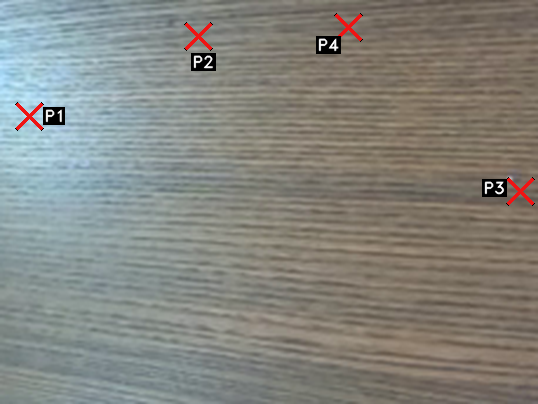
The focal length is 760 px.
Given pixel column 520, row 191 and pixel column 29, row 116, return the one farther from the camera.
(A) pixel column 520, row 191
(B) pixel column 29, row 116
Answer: (B) pixel column 29, row 116
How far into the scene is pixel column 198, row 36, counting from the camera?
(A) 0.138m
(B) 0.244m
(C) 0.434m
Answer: (B) 0.244m
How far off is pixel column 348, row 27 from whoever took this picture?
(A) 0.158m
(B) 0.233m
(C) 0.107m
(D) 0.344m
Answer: (B) 0.233m
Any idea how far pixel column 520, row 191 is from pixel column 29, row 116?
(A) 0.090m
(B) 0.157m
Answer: (B) 0.157m
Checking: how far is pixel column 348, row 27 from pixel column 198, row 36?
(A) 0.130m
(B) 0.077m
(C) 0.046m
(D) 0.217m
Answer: (C) 0.046m
